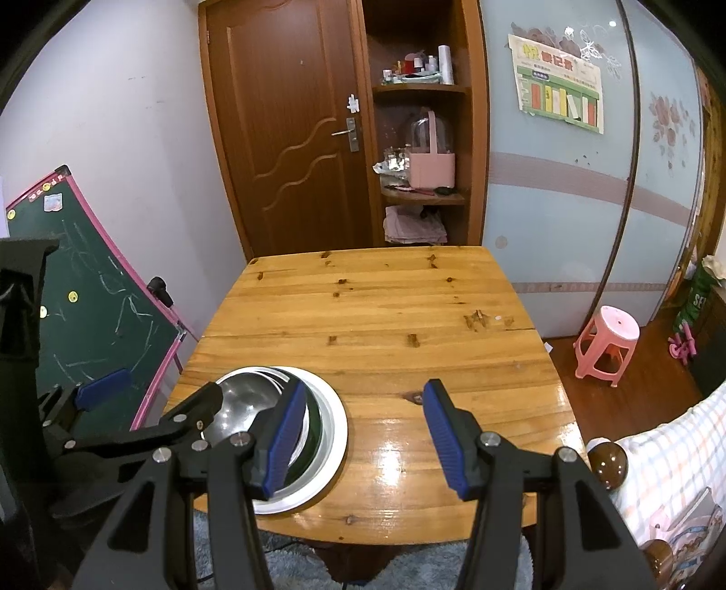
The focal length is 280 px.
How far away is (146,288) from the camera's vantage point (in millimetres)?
627

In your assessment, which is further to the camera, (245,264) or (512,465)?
(245,264)

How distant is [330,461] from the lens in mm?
293

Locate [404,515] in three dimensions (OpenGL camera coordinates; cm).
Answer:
(4.6, -22.8, -24.9)

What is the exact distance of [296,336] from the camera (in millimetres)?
493

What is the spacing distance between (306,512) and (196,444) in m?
0.253

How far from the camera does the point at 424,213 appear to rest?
132.9cm

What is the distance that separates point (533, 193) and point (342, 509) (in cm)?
105.8

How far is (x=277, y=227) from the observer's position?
1613 millimetres

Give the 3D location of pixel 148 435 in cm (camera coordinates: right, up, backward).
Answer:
(-9.1, -5.2, -8.2)

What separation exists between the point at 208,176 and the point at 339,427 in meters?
1.521

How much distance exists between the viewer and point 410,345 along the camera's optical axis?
453mm

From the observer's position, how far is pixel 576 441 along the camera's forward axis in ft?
0.886

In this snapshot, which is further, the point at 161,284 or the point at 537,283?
the point at 537,283

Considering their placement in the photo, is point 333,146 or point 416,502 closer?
point 416,502

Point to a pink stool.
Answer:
(608, 340)

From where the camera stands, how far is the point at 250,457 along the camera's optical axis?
3.00 inches

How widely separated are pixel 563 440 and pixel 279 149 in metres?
1.660
